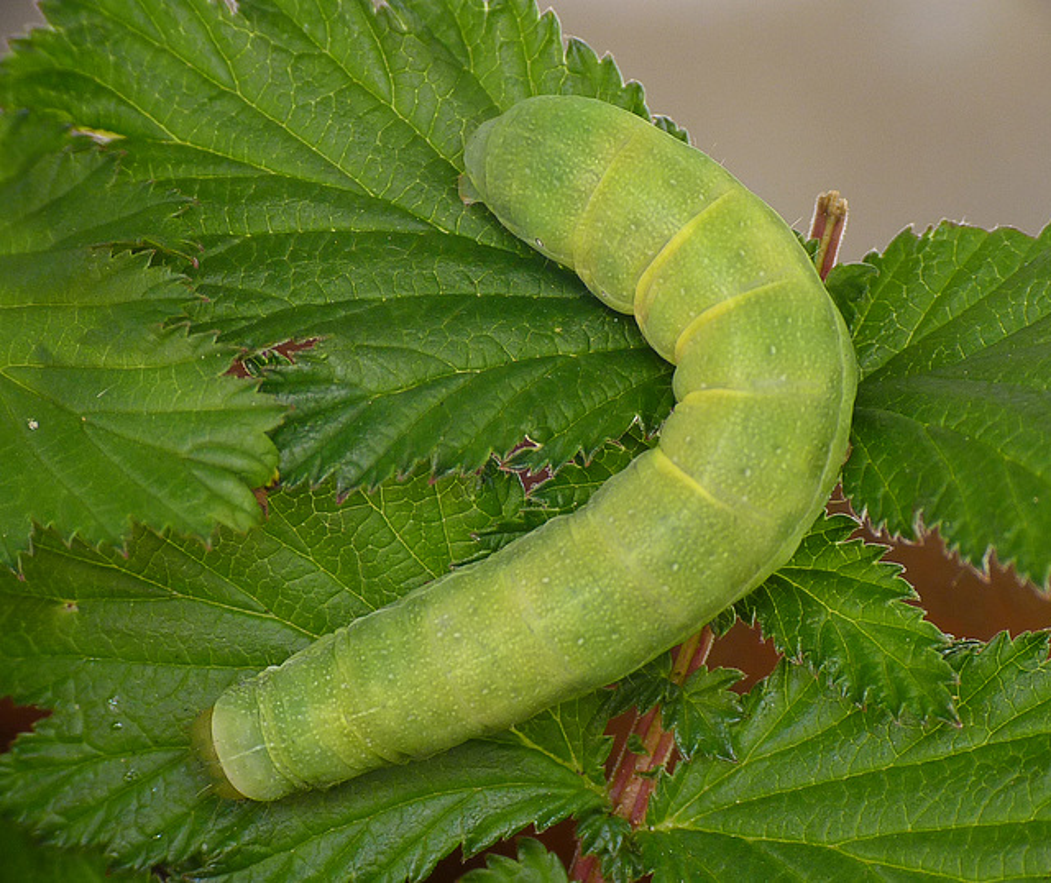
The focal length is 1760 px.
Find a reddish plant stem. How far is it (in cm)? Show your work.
Pixel: (642, 765)
Opposite edges: (583, 880), (705, 627)
Apparent span = sqrt((705 - 583)**2 + (880 - 627)**2) = 281 px
Real span ~ 1.2 cm
Depth = focal length * real span / apparent span = 1760 * 1.2 / 281 = 7.5 cm
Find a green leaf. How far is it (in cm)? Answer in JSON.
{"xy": [854, 624], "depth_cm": 6.6}
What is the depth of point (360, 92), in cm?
6.8
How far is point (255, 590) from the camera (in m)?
0.07
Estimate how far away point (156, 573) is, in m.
0.07
